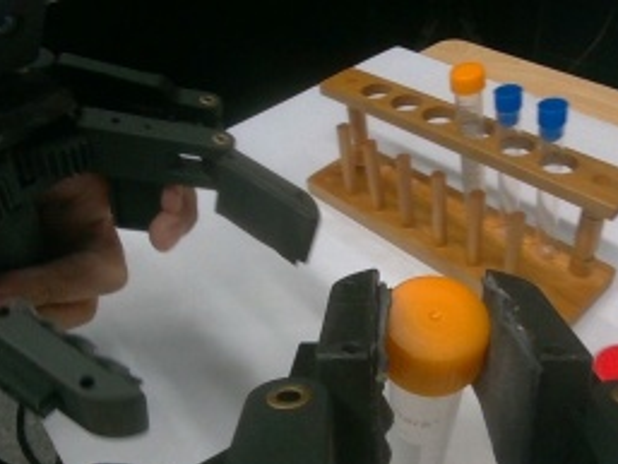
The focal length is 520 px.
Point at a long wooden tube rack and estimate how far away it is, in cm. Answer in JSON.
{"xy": [467, 239], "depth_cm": 33.5}
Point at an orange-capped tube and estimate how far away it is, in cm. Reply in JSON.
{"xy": [438, 318], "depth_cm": 9.3}
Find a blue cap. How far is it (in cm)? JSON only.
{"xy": [551, 104], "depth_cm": 27.9}
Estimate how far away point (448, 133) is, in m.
0.335
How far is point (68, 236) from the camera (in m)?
0.197
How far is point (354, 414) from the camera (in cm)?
7.4
